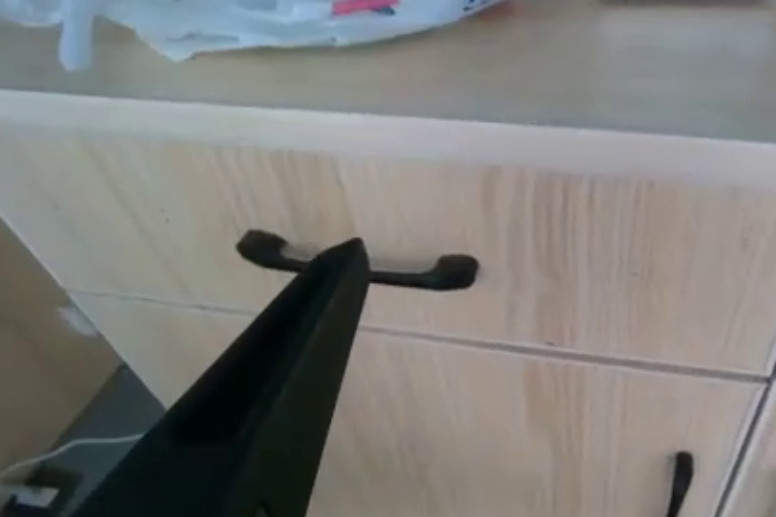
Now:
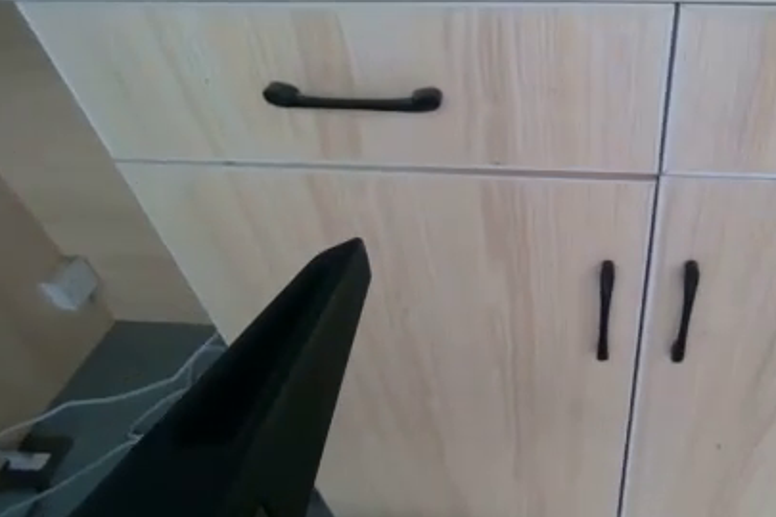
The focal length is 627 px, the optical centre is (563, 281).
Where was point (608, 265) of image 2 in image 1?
[685, 455]
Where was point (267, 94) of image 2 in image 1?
[242, 248]
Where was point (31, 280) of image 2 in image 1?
[48, 304]
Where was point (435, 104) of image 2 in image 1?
[469, 279]
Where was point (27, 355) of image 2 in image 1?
[40, 385]
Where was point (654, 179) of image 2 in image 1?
[764, 381]
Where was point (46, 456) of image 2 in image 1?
[54, 492]
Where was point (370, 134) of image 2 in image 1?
[381, 296]
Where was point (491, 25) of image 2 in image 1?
[553, 191]
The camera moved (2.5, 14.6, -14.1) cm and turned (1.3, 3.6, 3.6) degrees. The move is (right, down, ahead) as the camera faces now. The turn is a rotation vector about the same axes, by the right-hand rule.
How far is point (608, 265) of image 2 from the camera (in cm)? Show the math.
In image 1: (685, 455)
Lens distortion: small
With the camera's turn undone = (685, 455) rotated by (-1.3, -3.6, -3.6) degrees = (656, 462)
Parallax in y = 462 − 265 = 197 px
Pixels from centre = 462 − 281 = 181 px
Depth = (focal length × move down − pixels from centre × move ahead) / parallax = (627 × 14.6 − 181 × (-14.1)) / 197 = (9154.2 − (-2552.1)) / 197 = 11706.3 / 197 = 59.4 cm
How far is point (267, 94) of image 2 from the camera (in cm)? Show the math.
In image 1: (242, 248)
Lens distortion: small
With the camera's turn undone = (242, 248) rotated by (-1.3, -3.6, -3.6) degrees = (190, 284)
Parallax in y = 284 − 94 = 190 px
Pixels from centre = 284 − 281 = 3 px
Depth = (focal length × move down − pixels from centre × move ahead) / parallax = (627 × 14.6 − 3 × (-14.1)) / 190 = (9154.2 − (-42.3)) / 190 = 9196.5 / 190 = 48.4 cm
